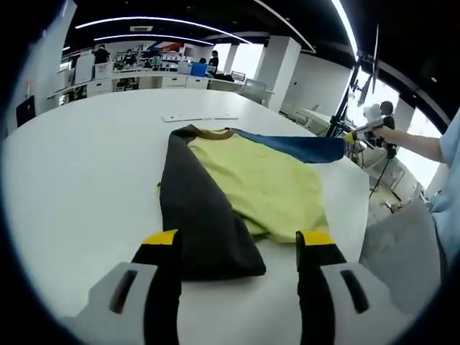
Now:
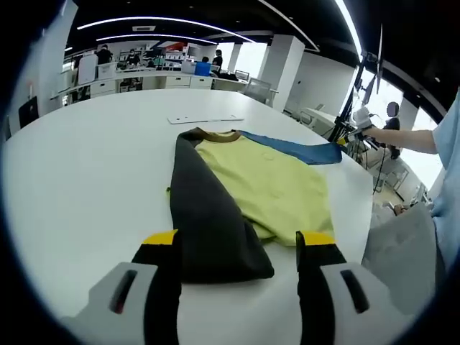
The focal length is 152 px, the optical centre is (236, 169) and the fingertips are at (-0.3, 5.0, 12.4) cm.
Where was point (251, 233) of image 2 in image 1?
[242, 229]
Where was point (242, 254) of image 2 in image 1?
[233, 250]
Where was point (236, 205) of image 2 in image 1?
[227, 200]
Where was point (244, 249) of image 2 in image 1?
[235, 245]
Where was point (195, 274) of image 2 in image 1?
[187, 271]
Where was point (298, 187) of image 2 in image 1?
[292, 184]
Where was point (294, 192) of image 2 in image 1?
[288, 190]
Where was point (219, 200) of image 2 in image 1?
[210, 196]
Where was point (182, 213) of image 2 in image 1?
[173, 210]
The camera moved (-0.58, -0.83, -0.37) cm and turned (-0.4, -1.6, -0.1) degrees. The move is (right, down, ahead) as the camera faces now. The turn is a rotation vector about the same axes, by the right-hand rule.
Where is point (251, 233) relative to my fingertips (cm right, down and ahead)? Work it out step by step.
Same point in image 1: (242, 229)
Lens distortion: small
With the camera's turn undone = (242, 229) rotated by (0.4, 1.6, 0.1) degrees = (246, 228)
Shift in x = 246 - 251 = -5 px, too small to triangulate
Estimated depth ≈ 15.9 cm
Right of the camera ≈ 1.6 cm
Down from the camera ≈ 7.2 cm
Offset = (right, down, depth) - fingertips = (1.6, 7.2, 15.9) - (-0.3, 5.0, 12.4) = (1.9, 2.2, 3.5) cm
Is that point where the fingertips would close? no
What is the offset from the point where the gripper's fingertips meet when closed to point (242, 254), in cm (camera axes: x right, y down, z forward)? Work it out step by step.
Same point in image 1: (233, 250)
Lens distortion: too large to triangulate
Estimated depth ≈ 13.3 cm
Right of the camera ≈ 0.6 cm
Down from the camera ≈ 8.4 cm
Offset = (right, down, depth) - fingertips = (0.6, 8.4, 13.3) - (-0.3, 5.0, 12.4) = (0.9, 3.4, 0.9) cm
Is that point where the fingertips would close? no
